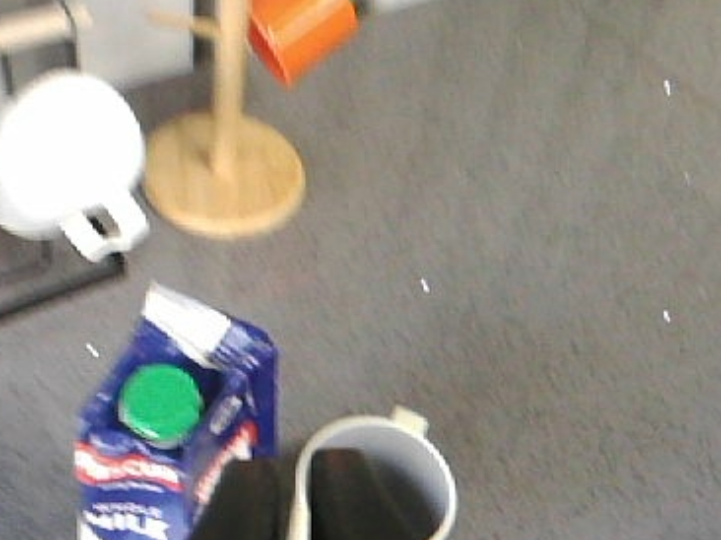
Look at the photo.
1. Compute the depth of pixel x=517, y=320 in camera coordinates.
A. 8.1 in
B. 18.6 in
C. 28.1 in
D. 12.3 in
C
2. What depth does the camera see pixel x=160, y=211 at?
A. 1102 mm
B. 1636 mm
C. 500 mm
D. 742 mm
D
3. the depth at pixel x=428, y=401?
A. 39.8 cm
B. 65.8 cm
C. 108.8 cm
B
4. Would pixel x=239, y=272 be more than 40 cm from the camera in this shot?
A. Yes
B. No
A
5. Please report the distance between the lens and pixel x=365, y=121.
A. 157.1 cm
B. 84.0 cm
B
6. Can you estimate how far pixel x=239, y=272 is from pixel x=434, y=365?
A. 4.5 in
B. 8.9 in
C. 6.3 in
C
